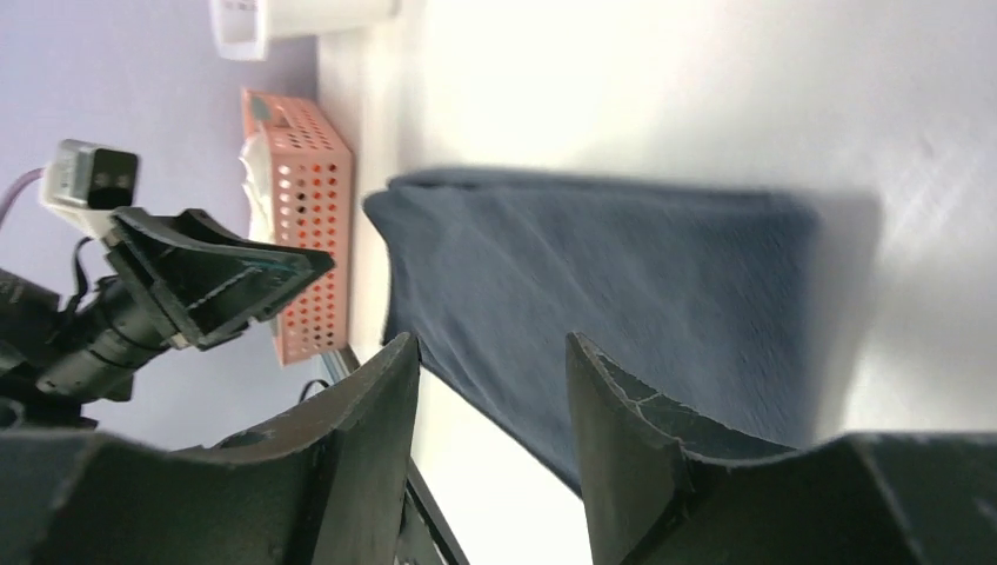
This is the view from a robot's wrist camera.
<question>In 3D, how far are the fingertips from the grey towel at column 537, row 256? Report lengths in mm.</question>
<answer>116 mm</answer>
